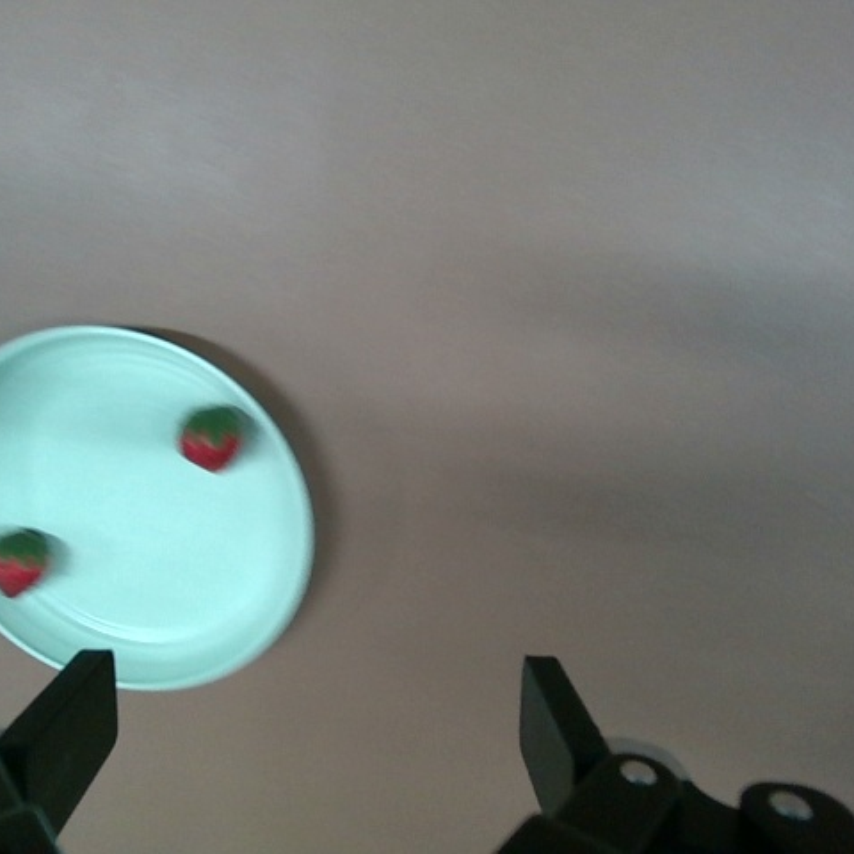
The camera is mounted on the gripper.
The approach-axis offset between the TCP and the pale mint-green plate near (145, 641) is 8.5 in.
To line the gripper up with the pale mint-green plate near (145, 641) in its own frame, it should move 4.4 in to the left and 2.9 in down.
